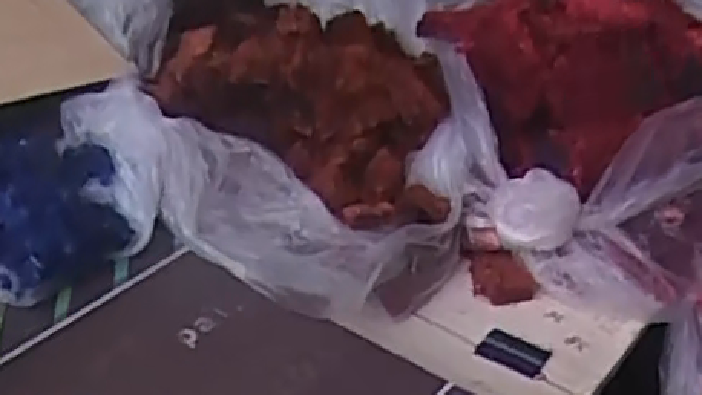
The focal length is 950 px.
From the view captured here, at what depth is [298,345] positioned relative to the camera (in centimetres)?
64.3

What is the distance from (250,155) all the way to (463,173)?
19.9 cm

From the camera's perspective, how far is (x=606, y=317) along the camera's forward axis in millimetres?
809

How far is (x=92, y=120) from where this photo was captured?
2.687 feet

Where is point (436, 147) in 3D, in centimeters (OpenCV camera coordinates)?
(7.9, -4.6, 87.5)

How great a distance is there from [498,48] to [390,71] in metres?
0.117

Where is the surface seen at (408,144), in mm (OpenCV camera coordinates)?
(54, -50, 889)

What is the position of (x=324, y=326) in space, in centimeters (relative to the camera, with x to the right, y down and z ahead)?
(-1.9, 9.4, 68.9)

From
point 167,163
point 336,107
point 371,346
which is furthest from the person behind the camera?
point 336,107

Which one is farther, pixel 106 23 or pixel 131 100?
pixel 106 23

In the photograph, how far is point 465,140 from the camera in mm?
874

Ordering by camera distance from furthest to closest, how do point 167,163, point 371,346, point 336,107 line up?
point 336,107
point 167,163
point 371,346

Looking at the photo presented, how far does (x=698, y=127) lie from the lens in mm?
892

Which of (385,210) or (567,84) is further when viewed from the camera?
(567,84)

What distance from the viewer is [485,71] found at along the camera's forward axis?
91.3cm

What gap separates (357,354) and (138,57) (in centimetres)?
39.5

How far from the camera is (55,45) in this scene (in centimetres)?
89.1

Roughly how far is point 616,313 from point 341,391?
0.944 ft

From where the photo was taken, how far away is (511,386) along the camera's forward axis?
730mm

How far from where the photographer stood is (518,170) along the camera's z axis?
0.903m

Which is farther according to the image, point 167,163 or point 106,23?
point 106,23

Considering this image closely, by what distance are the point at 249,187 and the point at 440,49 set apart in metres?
0.261

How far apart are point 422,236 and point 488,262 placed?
7.2 cm
